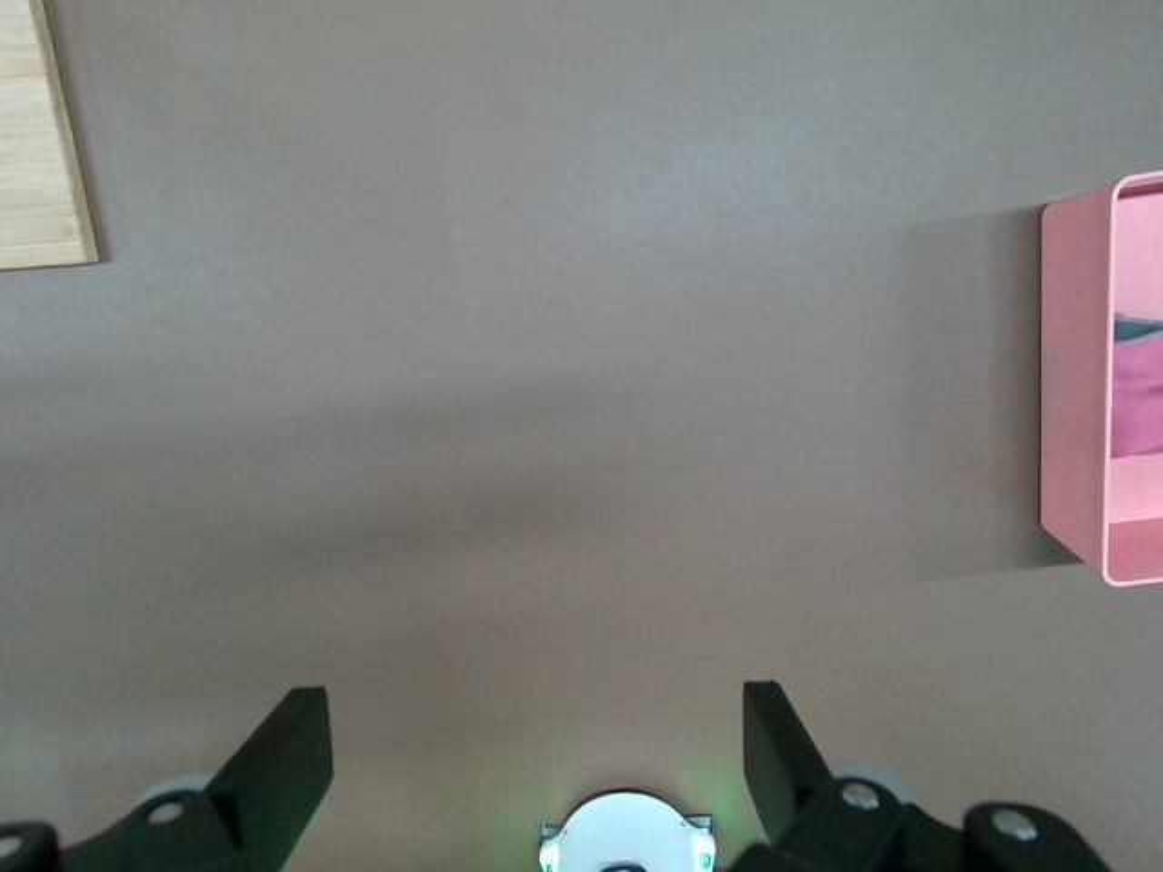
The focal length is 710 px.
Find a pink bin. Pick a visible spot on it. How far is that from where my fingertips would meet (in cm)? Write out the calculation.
Where the fingertips would meet: pixel (539, 694), depth ≈ 16.4 cm
Pink bin: pixel (1100, 235), depth ≈ 52.5 cm
Forward = object depth − fingertip depth = 52.5 − 16.4 = 36.1 cm
Right of the fingertips ≈ 39.9 cm
Down from the fingertips ≈ -21.3 cm
Distance = √(forward² + right² + down²) = √(36.1² + 39.9² + (-21.3)²) = 57.9 cm
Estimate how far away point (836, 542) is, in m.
0.68
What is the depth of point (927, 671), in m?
0.70
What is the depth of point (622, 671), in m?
0.71
